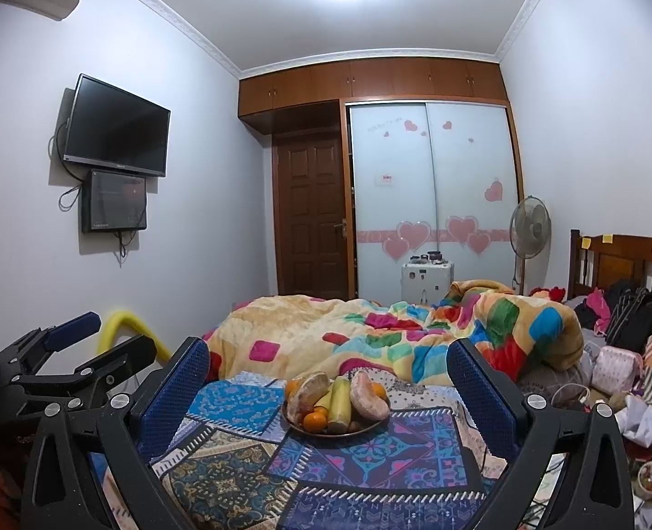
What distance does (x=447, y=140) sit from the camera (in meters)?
2.054

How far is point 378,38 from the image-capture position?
1.824 metres

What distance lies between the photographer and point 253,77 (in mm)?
2307

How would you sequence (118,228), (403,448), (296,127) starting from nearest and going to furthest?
1. (403,448)
2. (118,228)
3. (296,127)

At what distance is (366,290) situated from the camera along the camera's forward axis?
2.361m

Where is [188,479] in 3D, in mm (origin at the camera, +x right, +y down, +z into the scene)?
(-189, 294, 270)

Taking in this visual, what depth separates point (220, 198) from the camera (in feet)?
7.261

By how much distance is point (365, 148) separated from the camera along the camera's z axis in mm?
2237

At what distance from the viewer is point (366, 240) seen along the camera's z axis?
7.654 ft

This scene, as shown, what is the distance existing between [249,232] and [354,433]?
256.8 centimetres

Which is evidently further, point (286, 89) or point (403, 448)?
point (286, 89)

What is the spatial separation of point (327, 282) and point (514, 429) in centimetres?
297.3

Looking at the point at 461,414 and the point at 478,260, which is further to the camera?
the point at 478,260

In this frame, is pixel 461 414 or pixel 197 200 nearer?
pixel 461 414

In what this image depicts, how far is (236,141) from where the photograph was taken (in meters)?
2.420

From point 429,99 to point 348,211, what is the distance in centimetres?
124.3

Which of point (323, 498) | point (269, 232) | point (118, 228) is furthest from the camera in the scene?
point (269, 232)

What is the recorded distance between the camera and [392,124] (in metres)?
2.151

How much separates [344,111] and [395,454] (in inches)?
96.19

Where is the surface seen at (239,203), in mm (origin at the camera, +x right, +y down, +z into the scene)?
(-817, -579, 2554)

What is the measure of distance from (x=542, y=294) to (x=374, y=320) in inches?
34.92

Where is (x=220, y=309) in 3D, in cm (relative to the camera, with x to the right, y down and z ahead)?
(-86.5, 36.8, 219.3)

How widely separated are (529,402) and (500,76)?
2.943 metres
